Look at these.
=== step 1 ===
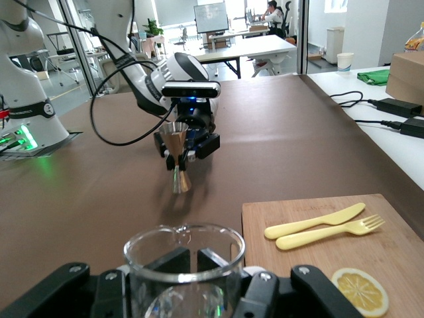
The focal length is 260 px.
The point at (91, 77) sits 57.1 inches from the camera.
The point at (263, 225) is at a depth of 15.9 inches.
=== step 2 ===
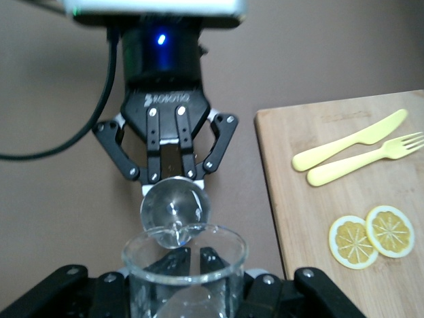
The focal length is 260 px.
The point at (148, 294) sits 3.7 inches from the camera.
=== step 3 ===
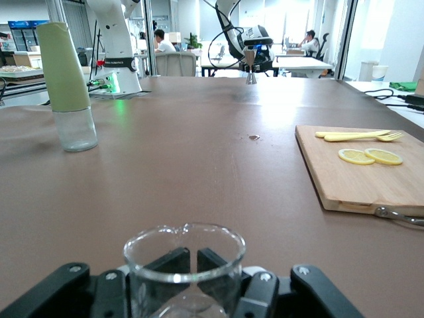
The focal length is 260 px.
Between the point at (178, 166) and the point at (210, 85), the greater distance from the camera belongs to the point at (210, 85).
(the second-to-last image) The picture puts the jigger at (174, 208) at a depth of 7.4 inches.
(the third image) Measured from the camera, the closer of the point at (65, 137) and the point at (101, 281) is the point at (101, 281).
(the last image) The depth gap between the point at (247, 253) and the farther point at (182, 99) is 28.5 inches.
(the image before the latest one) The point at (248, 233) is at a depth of 12.8 inches.
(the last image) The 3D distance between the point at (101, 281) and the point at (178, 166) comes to 13.8 inches.
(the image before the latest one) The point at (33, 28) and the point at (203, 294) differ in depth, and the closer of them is the point at (203, 294).
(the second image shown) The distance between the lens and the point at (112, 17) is 6.9 inches.
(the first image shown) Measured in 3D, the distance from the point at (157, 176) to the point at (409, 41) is 44.6 inches.
